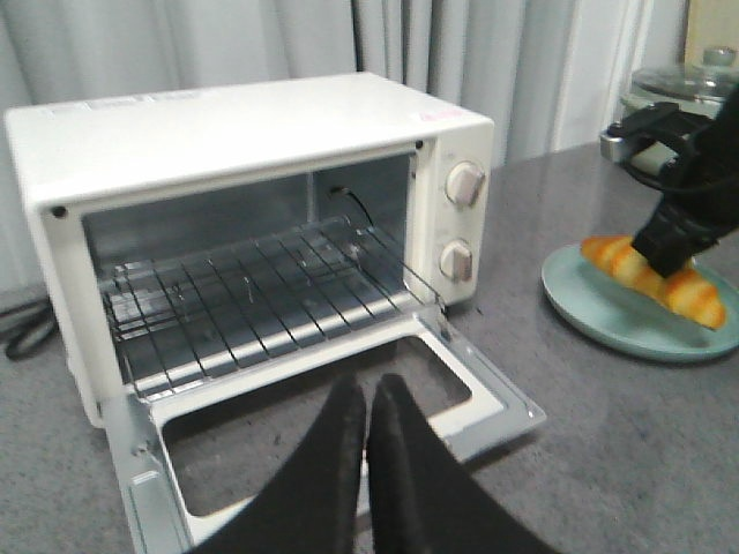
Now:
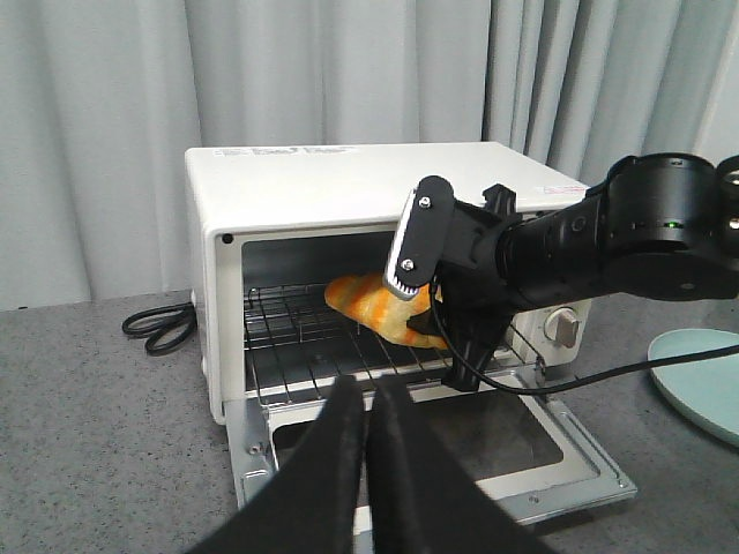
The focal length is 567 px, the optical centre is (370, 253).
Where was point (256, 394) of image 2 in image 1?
[133, 388]
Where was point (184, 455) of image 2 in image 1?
[64, 469]
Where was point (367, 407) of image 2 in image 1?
[263, 382]
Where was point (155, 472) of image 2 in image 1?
[31, 495]
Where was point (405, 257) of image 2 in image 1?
moved
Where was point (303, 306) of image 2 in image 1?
[180, 281]
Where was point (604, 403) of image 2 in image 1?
[507, 332]
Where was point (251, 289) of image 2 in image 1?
[115, 269]
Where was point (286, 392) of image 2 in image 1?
[168, 381]
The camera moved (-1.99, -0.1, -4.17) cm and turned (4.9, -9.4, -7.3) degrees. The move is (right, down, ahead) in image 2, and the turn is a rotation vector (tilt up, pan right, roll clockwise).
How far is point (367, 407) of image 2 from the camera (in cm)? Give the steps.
Match in image 1: (263, 382)
Lens distortion: small
Without the rotation = (263, 382) rotated by (-4.9, 9.4, 7.3) degrees = (337, 422)
Shift in x = 337 − 367 = -30 px
Pixels from centre = 337 − 370 = -33 px
Depth = (focal length × move right − pixels from centre × move ahead) / shift = (567 × (-1.99) − (-33) × (-4.17)) / (-30) = (-1128.33 − 137.61) / (-30) = -1265.94 / (-30) = 42.2 cm
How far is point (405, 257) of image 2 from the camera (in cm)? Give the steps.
Match in image 1: it moved, so can't triangulate
Depth by eye ≈ 33.7 cm
